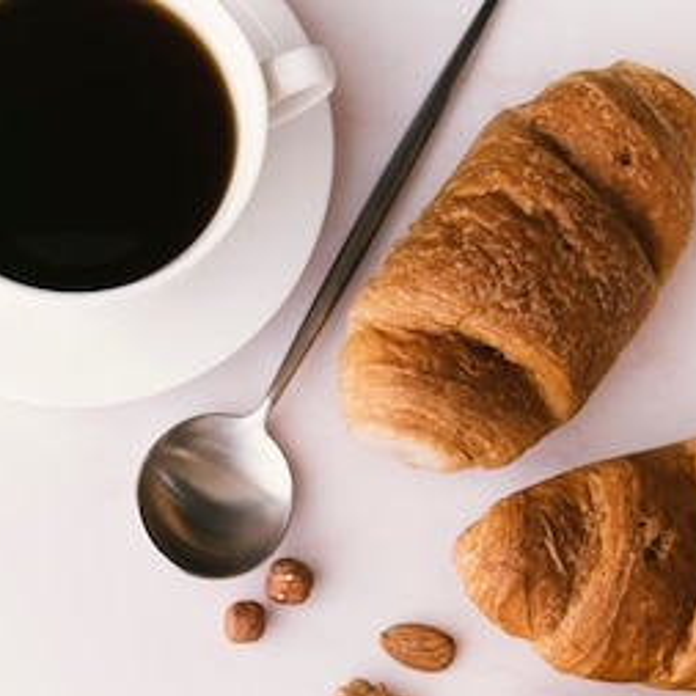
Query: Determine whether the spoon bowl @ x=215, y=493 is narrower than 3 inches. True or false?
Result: true
